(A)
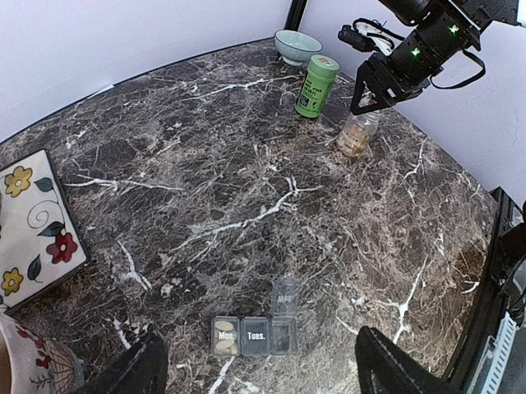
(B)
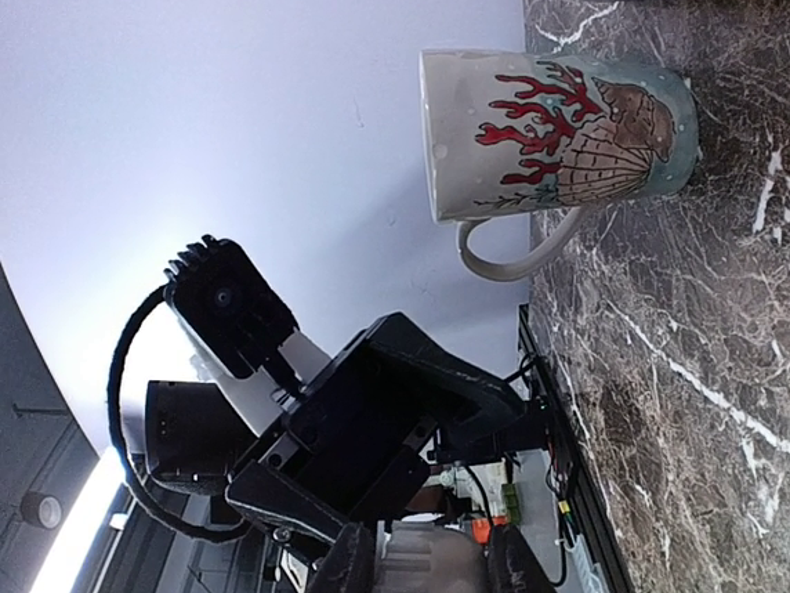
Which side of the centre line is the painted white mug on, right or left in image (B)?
Right.

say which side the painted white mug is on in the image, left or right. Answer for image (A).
Left.

